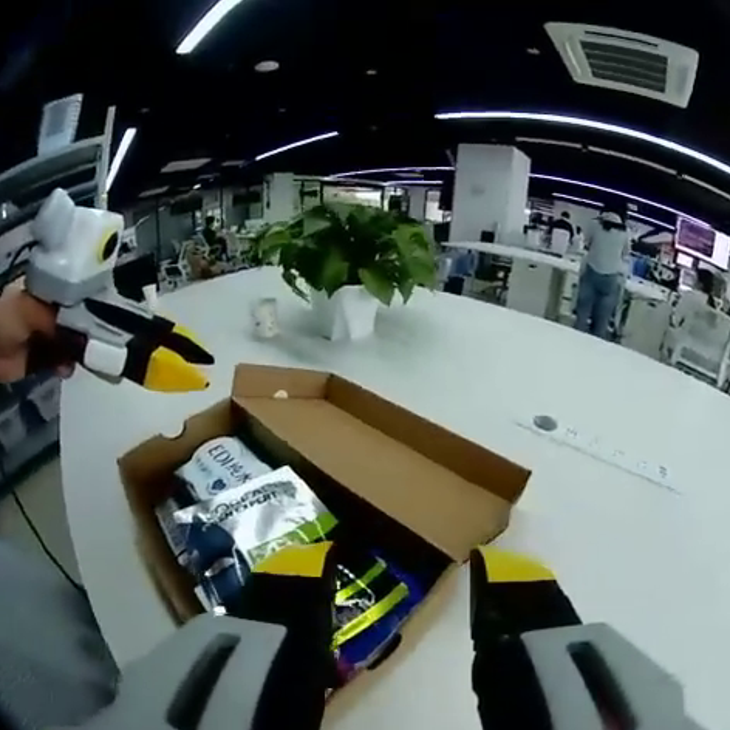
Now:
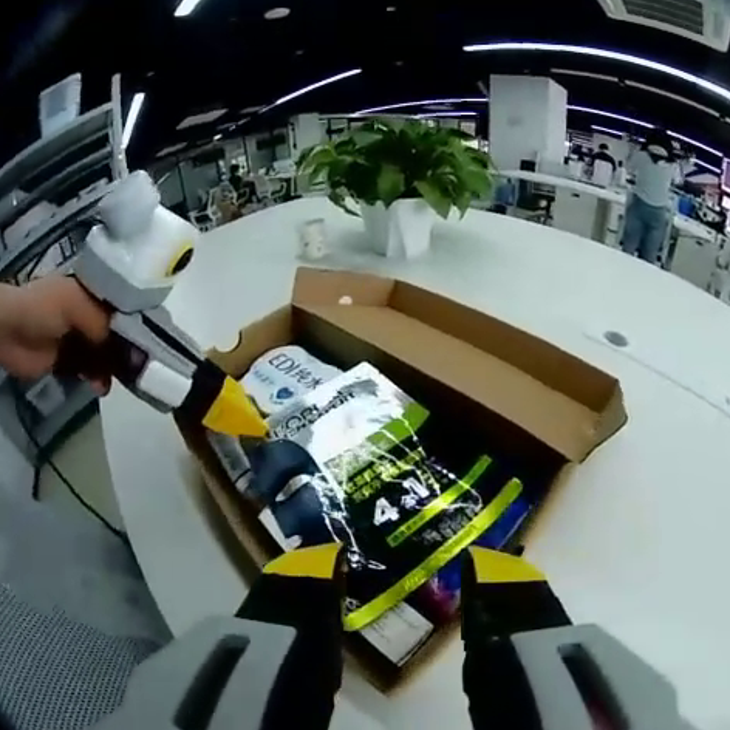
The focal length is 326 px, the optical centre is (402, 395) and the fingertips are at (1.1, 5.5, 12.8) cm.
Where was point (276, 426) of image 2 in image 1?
[208, 511]
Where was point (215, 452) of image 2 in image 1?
[162, 528]
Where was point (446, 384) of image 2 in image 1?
[354, 493]
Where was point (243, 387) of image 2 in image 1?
[185, 474]
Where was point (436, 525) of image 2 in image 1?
[336, 613]
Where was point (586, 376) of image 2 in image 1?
[501, 470]
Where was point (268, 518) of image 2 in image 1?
[200, 592]
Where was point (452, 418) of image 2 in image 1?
[356, 525]
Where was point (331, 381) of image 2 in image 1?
[258, 478]
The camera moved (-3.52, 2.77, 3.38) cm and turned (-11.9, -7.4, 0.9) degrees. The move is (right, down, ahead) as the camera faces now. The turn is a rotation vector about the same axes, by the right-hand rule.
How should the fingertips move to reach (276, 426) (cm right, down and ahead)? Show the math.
Match in image 1: (208, 511)
Lens distortion: too large to triangulate
Depth ≈ 21.6 cm
Right of the camera ≈ -8.8 cm
Down from the camera ≈ 2.1 cm
Offset = (right, down, depth) - fingertips = (-8.8, 2.1, 21.6) - (1.1, 5.5, 12.8) = (-9.9, -3.4, 8.8) cm
Is that point where the fingertips would close? no
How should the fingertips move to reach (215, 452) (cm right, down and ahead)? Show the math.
Match in image 1: (162, 528)
Lens distortion: too large to triangulate
Depth ≈ 24.8 cm
Right of the camera ≈ -16.3 cm
Down from the camera ≈ 5.0 cm
Offset = (right, down, depth) - fingertips = (-16.3, 5.0, 24.8) - (1.1, 5.5, 12.8) = (-17.4, -0.5, 12.0) cm
Is that point where the fingertips would close? no
